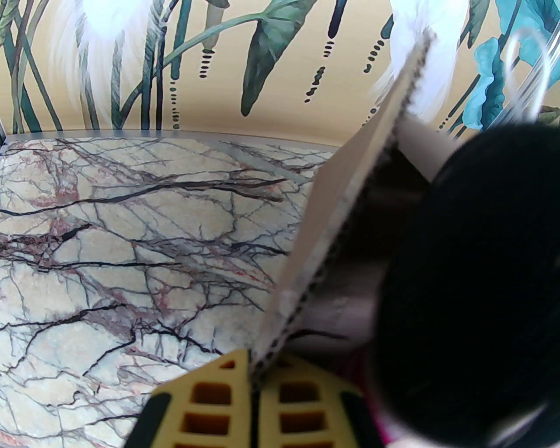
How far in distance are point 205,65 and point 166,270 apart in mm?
309

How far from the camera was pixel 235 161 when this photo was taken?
1.602 feet

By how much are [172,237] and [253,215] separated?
12.5 centimetres

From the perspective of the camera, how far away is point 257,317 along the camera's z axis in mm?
360

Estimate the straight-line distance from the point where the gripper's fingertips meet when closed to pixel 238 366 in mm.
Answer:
17

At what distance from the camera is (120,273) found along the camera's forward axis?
34.1 centimetres

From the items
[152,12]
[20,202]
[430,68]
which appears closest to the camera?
[152,12]

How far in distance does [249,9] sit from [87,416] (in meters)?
0.568

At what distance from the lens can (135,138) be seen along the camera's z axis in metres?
0.463

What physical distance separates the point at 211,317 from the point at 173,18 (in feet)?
1.339

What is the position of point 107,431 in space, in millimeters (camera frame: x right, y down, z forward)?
(-171, 253, 229)

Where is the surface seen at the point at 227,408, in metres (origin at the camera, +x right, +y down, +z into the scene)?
(-0.006, 0.045, 0.056)

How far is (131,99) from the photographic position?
0.435m

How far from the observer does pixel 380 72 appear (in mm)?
443

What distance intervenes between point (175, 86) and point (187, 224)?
0.226 metres

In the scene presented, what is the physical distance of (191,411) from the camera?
55 mm

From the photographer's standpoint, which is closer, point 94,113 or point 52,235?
point 52,235

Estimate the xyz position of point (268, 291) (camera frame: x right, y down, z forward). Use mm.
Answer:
(19, 102, 382)

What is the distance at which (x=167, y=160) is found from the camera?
454 mm

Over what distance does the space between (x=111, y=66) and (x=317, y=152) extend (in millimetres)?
410

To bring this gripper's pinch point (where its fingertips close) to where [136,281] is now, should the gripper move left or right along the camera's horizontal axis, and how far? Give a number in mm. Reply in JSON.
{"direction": "left", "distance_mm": 144}

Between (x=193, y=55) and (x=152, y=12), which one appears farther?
(x=193, y=55)

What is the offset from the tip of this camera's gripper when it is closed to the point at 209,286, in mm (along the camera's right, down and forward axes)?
(-52, 46, 274)

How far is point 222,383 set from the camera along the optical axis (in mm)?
68

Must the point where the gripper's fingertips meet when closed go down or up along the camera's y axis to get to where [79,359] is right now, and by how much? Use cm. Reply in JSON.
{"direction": "down", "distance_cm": 12.8}

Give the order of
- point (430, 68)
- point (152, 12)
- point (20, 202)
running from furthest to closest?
point (430, 68) → point (20, 202) → point (152, 12)
